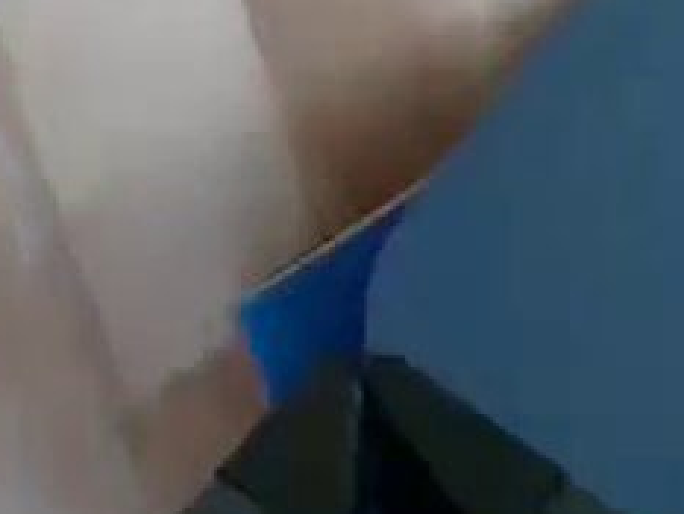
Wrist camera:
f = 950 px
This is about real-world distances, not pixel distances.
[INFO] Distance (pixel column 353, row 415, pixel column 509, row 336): 0.101 meters
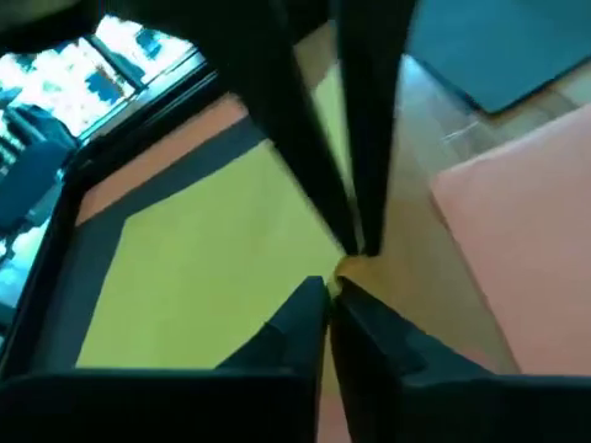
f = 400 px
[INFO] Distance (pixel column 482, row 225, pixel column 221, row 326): 0.164 meters
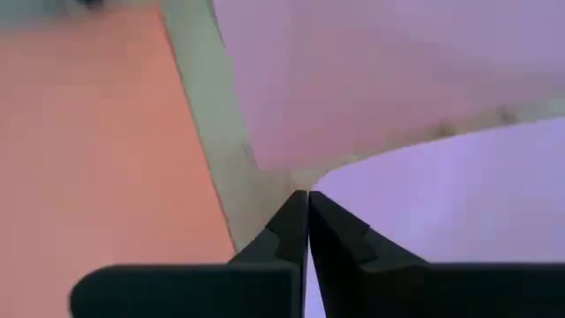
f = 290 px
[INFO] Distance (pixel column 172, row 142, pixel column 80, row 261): 0.091 meters
